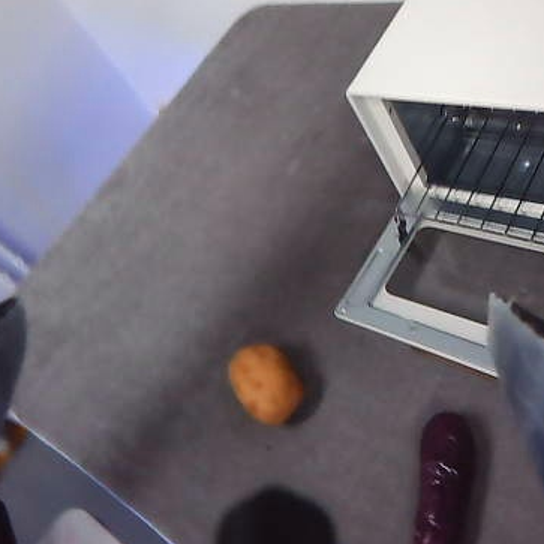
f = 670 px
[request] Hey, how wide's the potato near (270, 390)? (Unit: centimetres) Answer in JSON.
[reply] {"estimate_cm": 6.0}
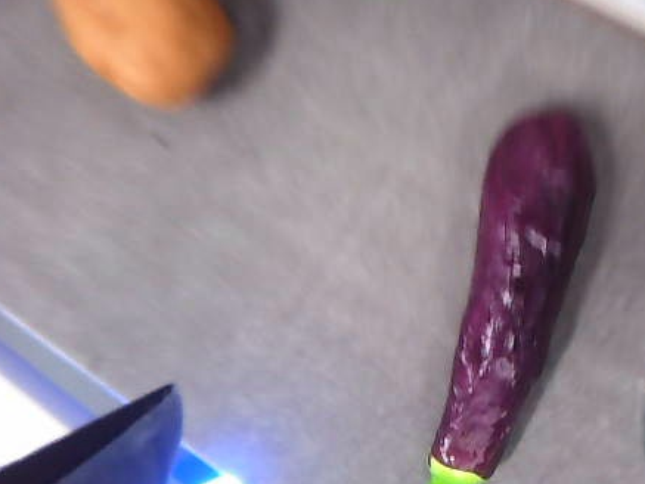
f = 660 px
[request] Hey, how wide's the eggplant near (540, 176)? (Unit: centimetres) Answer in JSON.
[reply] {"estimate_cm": 3.5}
